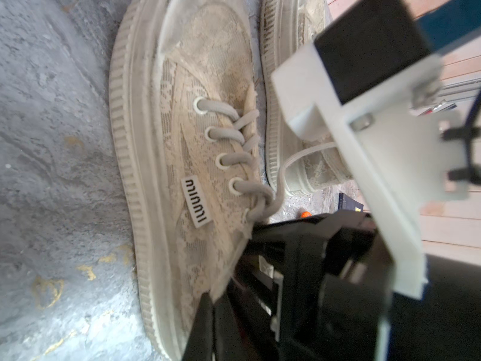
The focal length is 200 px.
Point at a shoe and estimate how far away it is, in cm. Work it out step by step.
Location: (181, 89)
Edge pixels: (123, 184), (258, 164)
Size in pixels = √((258 - 123)² + (184 - 164)²) = 136 px
Actual size ≈ 8.1 cm
Depth = focal length × actual size / size in pixels = 200 × 8.1 / 136 = 11.9 cm
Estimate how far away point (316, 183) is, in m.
0.22
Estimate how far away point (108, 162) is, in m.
0.12
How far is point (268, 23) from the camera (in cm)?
22.2
